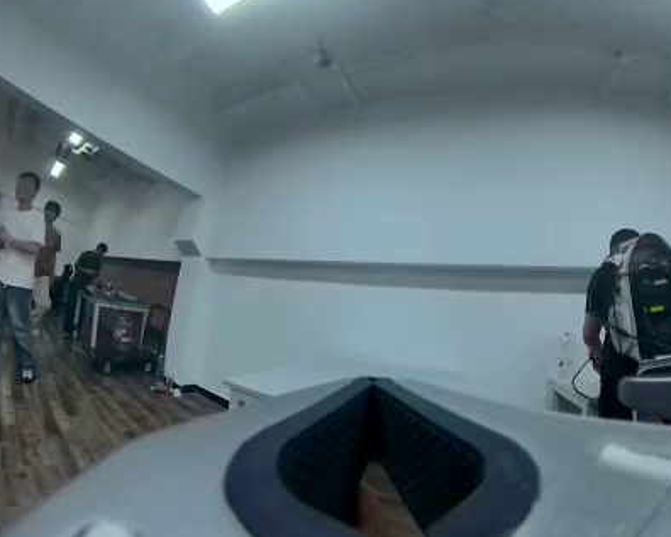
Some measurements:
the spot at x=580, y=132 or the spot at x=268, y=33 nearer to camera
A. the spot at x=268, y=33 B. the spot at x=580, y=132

B

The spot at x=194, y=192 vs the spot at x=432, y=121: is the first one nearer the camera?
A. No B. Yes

A

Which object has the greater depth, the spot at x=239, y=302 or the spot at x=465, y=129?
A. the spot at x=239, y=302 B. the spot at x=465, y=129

A

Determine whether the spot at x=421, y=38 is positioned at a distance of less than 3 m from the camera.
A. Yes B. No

A

